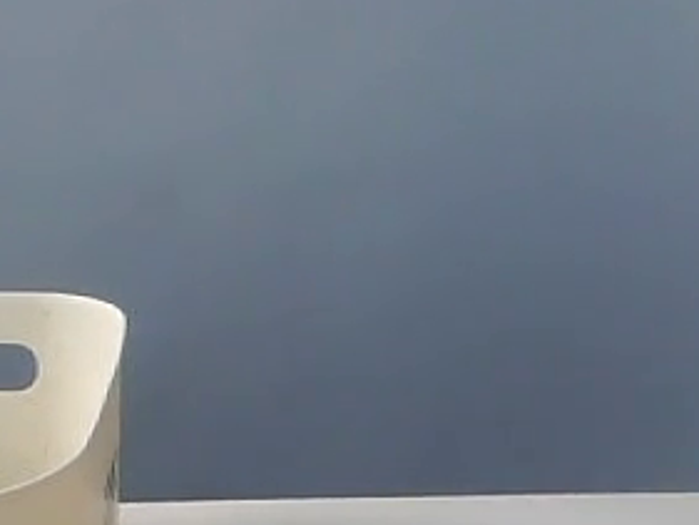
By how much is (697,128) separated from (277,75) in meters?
0.335

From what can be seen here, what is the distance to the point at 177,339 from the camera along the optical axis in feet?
3.219

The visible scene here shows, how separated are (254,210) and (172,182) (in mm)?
68

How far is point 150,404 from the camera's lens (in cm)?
99.1

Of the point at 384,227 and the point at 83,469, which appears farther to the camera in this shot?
the point at 384,227

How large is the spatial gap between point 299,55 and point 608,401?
0.388 meters

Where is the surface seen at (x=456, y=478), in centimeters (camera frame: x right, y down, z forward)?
(9.1, 18.4, 104.4)

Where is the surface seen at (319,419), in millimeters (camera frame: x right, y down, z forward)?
(-25, 130, 1014)

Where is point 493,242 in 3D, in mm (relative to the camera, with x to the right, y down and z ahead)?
(115, -15, 1000)

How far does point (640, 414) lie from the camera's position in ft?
3.456

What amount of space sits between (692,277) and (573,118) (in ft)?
0.556

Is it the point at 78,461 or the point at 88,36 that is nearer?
the point at 78,461

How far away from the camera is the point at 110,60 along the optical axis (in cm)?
92.2

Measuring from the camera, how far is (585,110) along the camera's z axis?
0.986 meters

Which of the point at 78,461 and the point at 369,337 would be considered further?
the point at 369,337

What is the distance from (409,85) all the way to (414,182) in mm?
75

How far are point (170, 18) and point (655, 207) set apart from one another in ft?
1.355

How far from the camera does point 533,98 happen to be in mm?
978

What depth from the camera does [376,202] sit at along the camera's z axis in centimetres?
97.8

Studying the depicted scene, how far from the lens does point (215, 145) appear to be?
94.9cm

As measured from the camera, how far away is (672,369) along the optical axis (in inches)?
41.24
